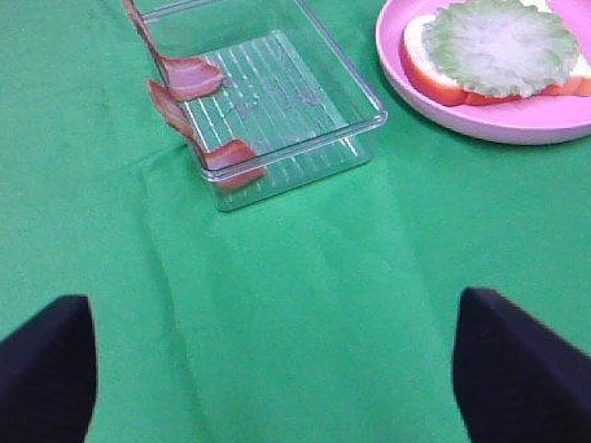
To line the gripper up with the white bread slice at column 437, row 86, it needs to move 5 in to the right.
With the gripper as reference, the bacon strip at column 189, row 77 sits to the left.
